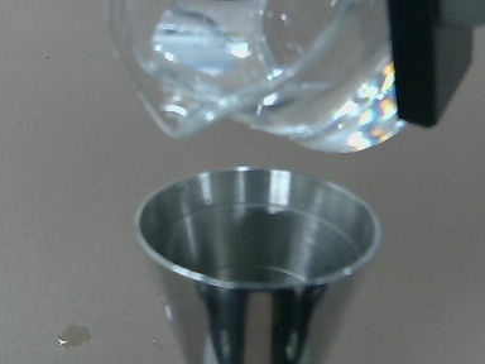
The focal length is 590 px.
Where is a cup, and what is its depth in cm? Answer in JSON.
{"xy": [258, 252], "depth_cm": 13.0}
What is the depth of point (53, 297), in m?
0.303
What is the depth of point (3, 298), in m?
0.305
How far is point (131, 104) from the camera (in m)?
0.413
